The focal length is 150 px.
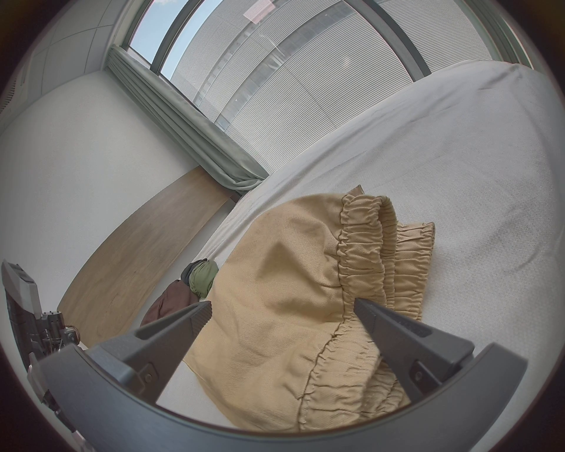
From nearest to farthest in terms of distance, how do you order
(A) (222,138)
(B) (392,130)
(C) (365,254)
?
(C) (365,254) → (B) (392,130) → (A) (222,138)

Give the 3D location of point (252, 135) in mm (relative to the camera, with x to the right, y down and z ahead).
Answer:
(-235, -712, 1085)

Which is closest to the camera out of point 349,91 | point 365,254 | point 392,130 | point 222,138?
point 365,254

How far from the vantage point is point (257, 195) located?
2.685ft

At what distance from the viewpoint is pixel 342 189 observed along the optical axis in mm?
231

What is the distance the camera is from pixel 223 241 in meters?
0.52

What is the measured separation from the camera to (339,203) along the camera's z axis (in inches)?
4.46

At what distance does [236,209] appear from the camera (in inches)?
40.46

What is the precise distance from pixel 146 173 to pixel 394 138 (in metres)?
1.36

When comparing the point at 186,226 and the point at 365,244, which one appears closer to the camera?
the point at 365,244

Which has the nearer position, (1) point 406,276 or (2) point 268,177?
(1) point 406,276

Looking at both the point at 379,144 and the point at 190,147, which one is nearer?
the point at 379,144

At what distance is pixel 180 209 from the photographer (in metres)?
0.92

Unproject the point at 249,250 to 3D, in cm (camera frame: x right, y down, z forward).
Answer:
(-4.2, 3.1, 19.3)

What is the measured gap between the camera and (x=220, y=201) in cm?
116.9

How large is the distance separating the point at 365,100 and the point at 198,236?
55.20 inches

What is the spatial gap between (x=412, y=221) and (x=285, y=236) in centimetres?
11.5

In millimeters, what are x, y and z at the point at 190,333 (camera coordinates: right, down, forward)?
(-48, 57, 63)

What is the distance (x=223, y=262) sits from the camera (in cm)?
41.1

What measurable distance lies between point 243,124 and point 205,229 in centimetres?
85.0

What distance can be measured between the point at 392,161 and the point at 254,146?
3.841 ft

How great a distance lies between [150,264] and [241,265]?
848mm

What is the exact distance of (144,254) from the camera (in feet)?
2.19
